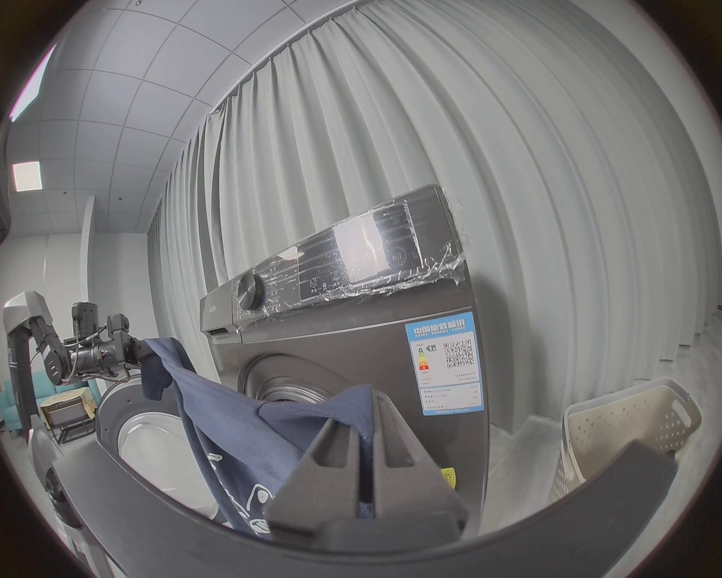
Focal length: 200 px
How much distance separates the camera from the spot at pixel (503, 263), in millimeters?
555 mm.
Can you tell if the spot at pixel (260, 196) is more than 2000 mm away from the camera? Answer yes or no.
No.
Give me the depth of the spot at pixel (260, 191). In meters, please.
0.987 m.
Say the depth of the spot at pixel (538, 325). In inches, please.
21.8 in.
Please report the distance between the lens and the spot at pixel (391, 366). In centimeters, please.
20.5 cm.
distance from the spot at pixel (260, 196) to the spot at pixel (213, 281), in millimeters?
801 mm.
